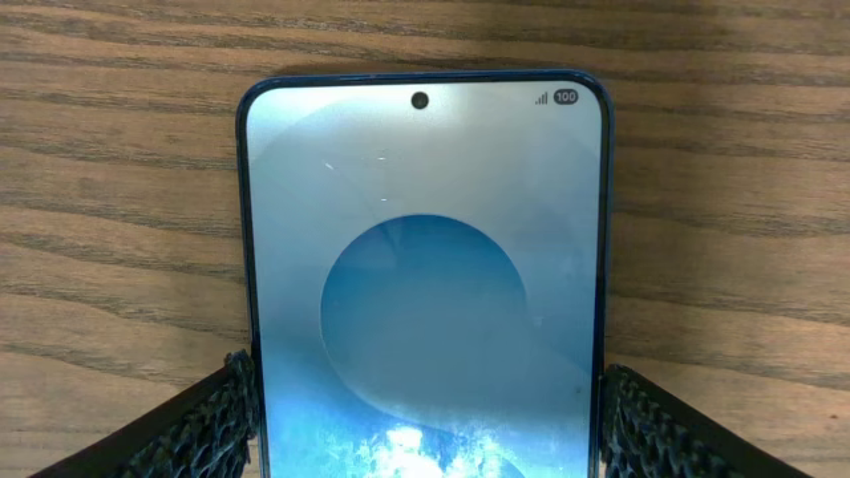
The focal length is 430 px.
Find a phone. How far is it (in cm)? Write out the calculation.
Position in the image: (426, 177)
Edge pixels: (247, 274), (606, 274)
Span in the image = 606 - 247 = 359 px
Actual span ≈ 7.7 cm
Distance = focal length · actual span / span in the image = 430 · 7.7 / 359 = 9.2 cm
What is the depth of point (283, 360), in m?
0.095
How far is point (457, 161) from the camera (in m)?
0.088
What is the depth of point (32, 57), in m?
0.093
